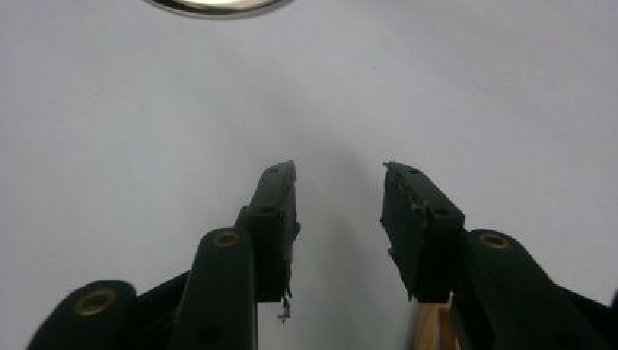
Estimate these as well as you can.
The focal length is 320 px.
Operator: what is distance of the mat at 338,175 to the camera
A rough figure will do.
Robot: 0.17 metres
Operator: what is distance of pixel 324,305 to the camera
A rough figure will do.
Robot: 0.15 metres
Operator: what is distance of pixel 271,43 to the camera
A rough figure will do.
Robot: 0.19 metres
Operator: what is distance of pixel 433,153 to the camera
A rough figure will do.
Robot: 0.18 metres
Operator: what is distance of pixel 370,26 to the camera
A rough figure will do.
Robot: 0.21 metres
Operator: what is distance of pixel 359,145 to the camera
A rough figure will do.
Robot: 0.18 metres
